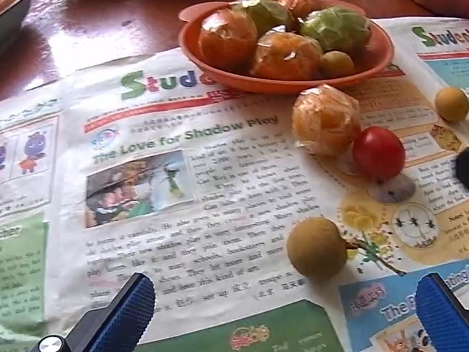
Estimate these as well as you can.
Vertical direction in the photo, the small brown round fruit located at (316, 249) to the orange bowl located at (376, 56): up.
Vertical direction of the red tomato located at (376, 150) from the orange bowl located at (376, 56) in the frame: down
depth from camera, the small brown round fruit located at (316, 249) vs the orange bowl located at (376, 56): closer
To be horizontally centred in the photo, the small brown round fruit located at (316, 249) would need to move left.
